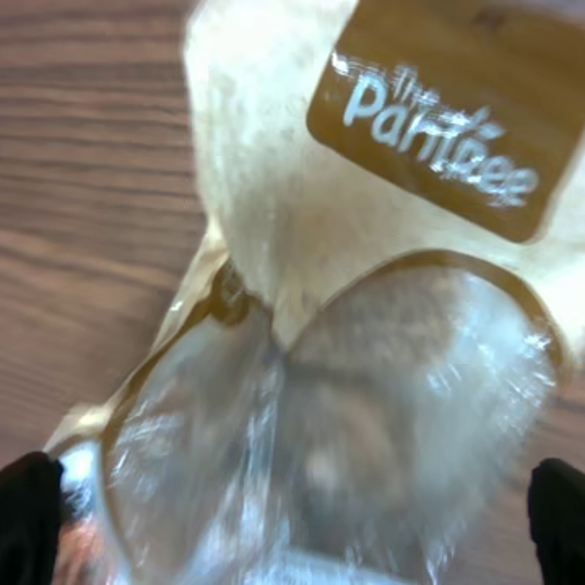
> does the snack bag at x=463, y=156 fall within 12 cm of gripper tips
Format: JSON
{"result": true}
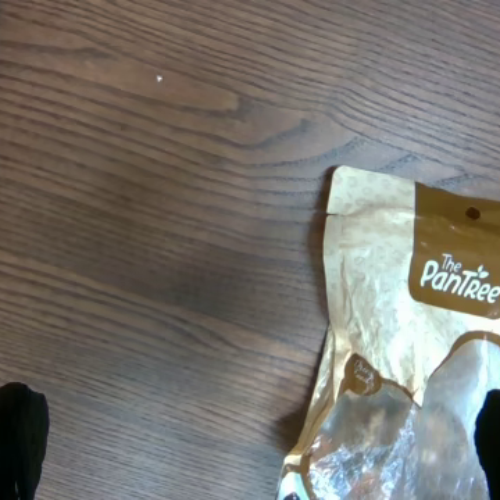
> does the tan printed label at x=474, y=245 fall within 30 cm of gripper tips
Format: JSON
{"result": true}
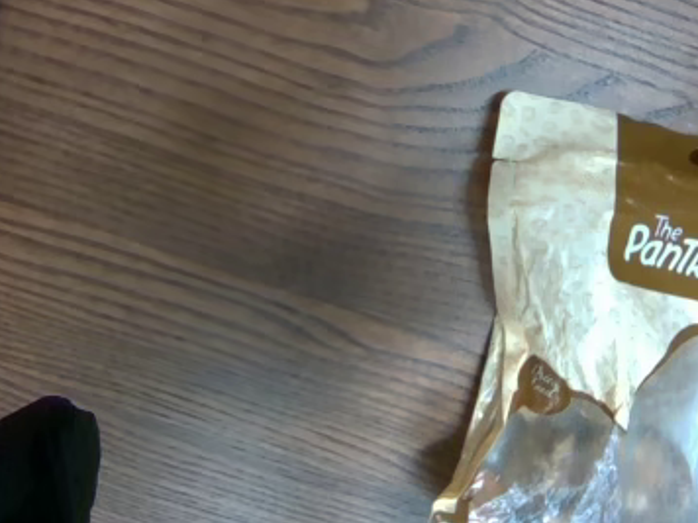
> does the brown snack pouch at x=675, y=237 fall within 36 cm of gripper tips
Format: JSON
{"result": true}
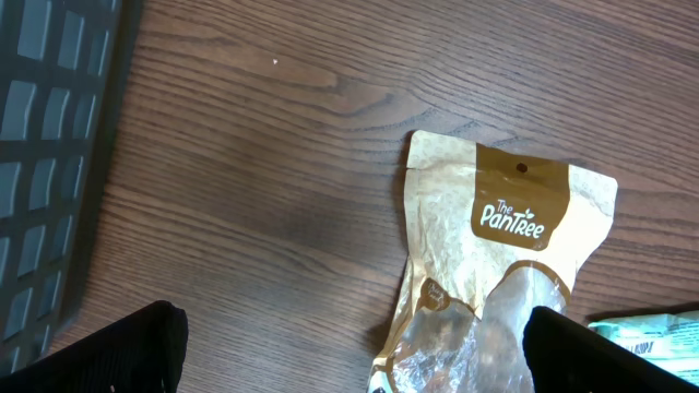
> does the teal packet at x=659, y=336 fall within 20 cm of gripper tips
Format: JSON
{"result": false}
